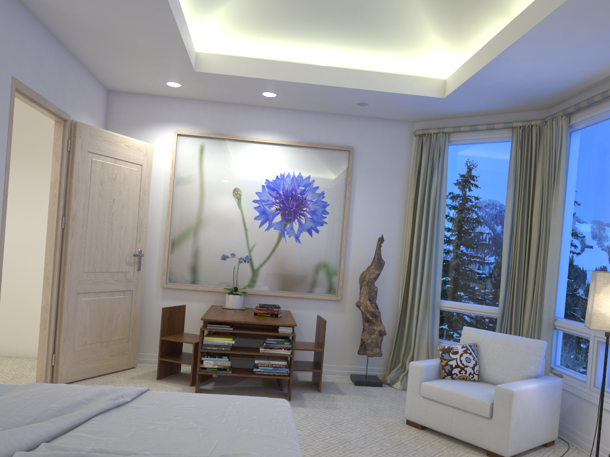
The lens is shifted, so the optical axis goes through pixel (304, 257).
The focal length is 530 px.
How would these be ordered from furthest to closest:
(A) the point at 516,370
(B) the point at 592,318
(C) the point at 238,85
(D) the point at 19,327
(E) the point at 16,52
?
(D) the point at 19,327
(C) the point at 238,85
(A) the point at 516,370
(E) the point at 16,52
(B) the point at 592,318

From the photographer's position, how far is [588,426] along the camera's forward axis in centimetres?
351

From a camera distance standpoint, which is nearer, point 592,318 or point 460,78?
point 592,318

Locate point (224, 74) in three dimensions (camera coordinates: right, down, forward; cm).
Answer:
(-62, -142, 410)

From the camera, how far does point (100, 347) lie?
14.3 ft

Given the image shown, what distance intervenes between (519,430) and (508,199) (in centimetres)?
201

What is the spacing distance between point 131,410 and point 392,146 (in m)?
3.79

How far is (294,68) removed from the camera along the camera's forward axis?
4.15 m

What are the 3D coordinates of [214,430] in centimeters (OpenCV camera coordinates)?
(-32, 62, 189)

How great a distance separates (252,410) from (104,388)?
63cm

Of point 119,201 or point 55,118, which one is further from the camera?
point 119,201

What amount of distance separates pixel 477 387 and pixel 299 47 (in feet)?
9.42

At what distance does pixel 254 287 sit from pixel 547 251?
2540mm

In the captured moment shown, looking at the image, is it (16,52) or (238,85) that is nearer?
(16,52)

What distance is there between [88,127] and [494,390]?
3478 mm

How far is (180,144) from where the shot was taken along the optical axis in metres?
4.90

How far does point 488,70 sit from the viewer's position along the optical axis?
3.57 meters

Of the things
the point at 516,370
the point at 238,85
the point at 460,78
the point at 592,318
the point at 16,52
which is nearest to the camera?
the point at 592,318

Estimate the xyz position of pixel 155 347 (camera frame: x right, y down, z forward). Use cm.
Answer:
(-139, 85, 493)

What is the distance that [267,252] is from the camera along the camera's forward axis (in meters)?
4.98

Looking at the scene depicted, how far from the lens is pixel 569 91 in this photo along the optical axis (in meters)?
3.87

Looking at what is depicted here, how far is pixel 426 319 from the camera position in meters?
4.89

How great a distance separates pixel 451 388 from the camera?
11.5ft
